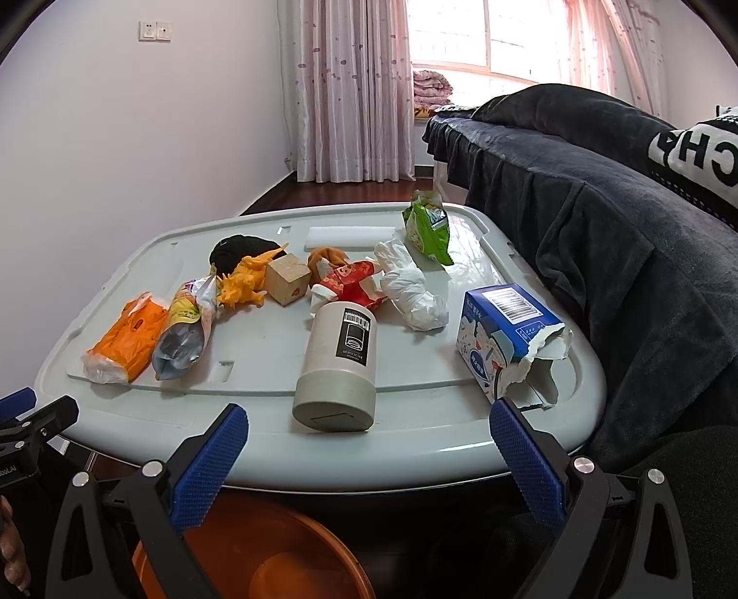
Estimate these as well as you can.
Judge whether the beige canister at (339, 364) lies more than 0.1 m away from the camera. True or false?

True

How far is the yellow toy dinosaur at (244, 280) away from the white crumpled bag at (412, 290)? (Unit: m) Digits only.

0.168

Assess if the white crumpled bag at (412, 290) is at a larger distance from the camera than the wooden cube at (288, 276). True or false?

False

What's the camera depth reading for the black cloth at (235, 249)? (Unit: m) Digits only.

0.325

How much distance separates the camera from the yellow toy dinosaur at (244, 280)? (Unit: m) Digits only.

0.289

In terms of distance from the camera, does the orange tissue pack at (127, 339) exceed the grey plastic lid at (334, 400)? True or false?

True

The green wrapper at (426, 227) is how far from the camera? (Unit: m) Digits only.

0.324

